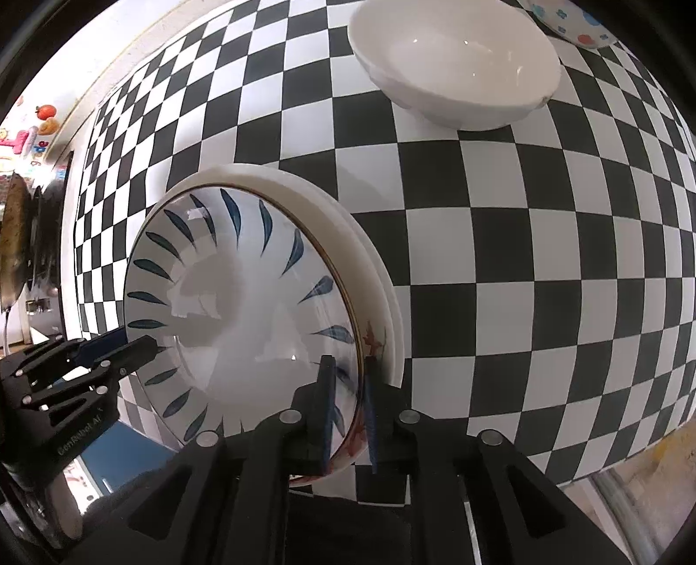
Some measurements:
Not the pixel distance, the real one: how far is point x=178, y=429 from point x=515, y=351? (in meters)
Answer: approximately 0.227 meters
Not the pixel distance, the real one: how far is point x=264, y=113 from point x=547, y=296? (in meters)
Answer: approximately 0.229 meters
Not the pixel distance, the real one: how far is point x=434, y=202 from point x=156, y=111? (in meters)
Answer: approximately 0.293 meters
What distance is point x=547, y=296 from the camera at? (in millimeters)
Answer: approximately 133 millimeters
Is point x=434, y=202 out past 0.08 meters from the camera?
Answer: yes
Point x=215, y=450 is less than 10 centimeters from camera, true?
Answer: yes
